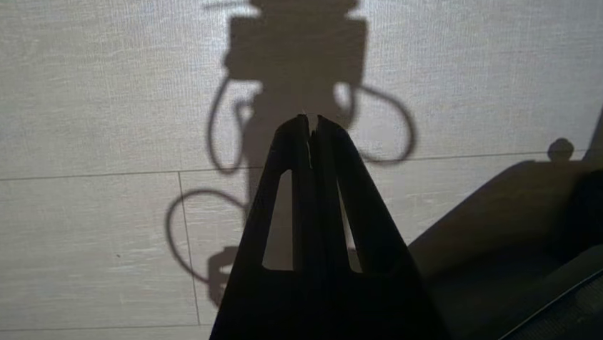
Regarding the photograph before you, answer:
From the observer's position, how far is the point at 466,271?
1.687ft

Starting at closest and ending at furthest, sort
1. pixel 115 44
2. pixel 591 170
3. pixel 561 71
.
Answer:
pixel 115 44, pixel 561 71, pixel 591 170

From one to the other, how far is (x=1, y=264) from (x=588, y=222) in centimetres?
62.3

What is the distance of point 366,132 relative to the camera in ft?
1.553

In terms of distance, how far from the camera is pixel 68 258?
51.1 cm

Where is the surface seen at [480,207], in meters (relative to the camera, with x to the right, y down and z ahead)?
(0.188, 0.039, 0.508)

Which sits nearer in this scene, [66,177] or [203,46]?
[203,46]

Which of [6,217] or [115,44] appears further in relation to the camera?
[6,217]

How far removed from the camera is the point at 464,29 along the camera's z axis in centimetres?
44.2

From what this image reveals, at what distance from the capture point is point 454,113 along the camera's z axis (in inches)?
18.51

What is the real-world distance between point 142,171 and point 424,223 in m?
0.303

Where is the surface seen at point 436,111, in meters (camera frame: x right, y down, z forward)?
(0.132, -0.058, 0.469)

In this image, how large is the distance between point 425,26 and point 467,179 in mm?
164

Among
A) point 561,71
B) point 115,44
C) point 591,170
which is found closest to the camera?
point 115,44

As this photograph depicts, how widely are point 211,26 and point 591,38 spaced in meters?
0.357

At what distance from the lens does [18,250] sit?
506mm

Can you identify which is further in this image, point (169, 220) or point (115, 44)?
point (169, 220)

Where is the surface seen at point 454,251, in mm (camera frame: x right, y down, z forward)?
(165, 88, 525)

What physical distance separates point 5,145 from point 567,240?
59.7cm

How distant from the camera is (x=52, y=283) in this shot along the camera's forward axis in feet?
1.715

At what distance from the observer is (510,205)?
508mm

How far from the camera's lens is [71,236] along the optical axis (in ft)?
1.644

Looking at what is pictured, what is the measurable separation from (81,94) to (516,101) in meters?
0.429
